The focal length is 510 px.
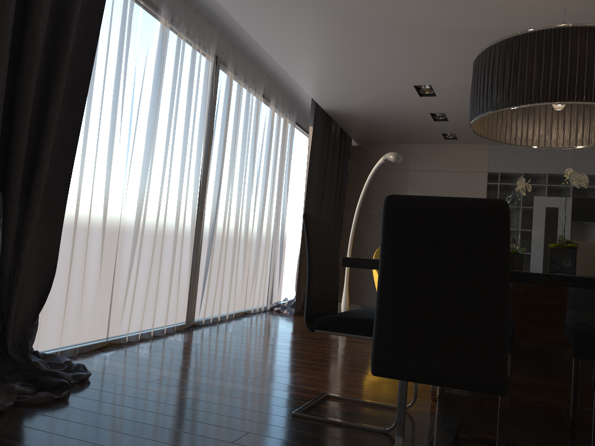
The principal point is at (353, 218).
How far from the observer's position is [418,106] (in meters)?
5.81

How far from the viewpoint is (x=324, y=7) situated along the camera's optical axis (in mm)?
3635

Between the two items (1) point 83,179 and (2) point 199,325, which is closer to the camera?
(1) point 83,179

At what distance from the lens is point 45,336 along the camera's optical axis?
2.96 m

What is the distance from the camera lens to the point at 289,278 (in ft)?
23.4

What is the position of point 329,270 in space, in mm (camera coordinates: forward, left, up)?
(2618, 126, -272)

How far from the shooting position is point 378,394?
2.87m

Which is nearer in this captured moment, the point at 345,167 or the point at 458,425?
the point at 458,425

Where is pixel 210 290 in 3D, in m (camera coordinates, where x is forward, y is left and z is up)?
(4.82, 1.35, -0.68)

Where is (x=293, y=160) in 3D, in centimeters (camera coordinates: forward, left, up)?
(700, 82, 79)

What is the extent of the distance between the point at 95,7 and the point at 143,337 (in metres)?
2.30

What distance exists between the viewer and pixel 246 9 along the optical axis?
12.3ft

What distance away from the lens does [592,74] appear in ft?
6.33

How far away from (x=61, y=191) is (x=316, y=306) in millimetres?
1554

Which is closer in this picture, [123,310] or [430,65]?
[123,310]

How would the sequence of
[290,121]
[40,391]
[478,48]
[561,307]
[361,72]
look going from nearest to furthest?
[561,307] → [40,391] → [478,48] → [361,72] → [290,121]

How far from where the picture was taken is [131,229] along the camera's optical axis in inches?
142

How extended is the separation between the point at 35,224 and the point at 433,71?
343 centimetres

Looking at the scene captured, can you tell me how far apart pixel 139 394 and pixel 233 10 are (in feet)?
8.95

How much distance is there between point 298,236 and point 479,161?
2833 mm

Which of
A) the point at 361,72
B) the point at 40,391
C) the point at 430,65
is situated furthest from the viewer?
the point at 361,72

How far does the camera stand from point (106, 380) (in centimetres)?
273

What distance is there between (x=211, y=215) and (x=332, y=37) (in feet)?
6.27
